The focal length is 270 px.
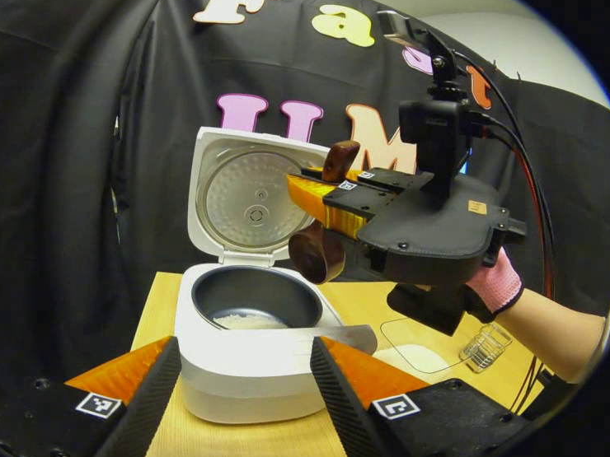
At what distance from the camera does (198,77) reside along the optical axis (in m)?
0.591

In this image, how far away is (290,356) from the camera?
241mm

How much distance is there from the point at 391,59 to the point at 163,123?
797mm

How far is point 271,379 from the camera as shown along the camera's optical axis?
0.699ft

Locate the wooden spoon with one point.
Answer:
(318, 253)

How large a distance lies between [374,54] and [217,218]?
826 millimetres

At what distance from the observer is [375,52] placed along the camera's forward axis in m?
0.697

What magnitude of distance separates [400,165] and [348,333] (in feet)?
2.294

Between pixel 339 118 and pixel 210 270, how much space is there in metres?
0.614

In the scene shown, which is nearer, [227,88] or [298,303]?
[298,303]

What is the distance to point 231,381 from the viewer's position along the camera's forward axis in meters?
0.203

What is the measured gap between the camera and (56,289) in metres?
0.411

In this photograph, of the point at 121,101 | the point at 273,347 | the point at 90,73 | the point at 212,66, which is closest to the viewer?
the point at 273,347

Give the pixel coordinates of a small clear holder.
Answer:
(486, 347)

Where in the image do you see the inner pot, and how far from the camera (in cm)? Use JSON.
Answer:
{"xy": [257, 308], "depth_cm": 47.6}

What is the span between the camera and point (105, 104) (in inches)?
16.85

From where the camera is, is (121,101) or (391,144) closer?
(121,101)

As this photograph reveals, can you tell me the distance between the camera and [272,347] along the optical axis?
0.819ft

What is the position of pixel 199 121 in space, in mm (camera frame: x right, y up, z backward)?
(-275, 338, -624)

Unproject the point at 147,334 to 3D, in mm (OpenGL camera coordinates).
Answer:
(-270, -219, -371)

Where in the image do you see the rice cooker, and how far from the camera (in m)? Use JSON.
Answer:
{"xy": [248, 357], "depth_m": 0.228}
